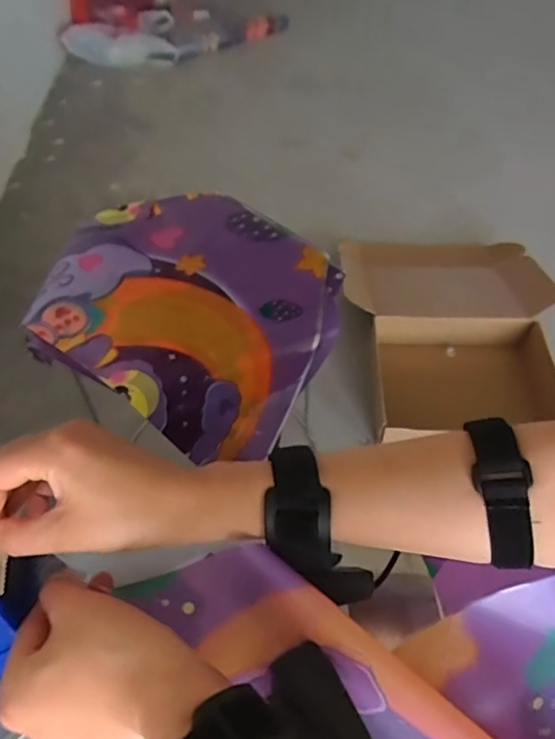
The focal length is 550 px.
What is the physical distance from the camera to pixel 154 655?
0.800ft

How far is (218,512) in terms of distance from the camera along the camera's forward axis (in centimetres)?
29.3

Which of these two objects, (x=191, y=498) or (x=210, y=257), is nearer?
(x=191, y=498)

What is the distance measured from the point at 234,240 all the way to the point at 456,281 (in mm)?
813

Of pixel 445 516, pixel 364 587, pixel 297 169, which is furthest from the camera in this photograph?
pixel 297 169

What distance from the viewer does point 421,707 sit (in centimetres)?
25.3

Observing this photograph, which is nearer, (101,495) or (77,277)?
(101,495)

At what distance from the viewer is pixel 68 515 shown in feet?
0.941

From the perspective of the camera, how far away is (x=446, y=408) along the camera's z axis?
3.938 ft

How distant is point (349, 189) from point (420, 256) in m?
0.375

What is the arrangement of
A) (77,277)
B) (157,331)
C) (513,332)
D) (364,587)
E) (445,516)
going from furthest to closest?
(513,332)
(77,277)
(157,331)
(364,587)
(445,516)

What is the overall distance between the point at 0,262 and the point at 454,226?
1236mm

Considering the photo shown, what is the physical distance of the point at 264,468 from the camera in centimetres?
30.5

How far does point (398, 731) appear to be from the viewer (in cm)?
26.4

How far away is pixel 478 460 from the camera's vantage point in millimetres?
278

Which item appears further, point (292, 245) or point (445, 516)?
point (292, 245)

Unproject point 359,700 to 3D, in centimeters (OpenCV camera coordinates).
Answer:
(4.1, 16.3, 27.1)

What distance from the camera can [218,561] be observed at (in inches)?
12.32

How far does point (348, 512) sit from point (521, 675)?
127 mm

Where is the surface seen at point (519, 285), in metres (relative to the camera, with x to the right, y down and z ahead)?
(0.576, -0.200, 1.307)

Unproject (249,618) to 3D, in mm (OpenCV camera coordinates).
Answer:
(-15, 135, 297)

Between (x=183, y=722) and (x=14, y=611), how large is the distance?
0.448 feet

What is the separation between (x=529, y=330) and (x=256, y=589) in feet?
3.289
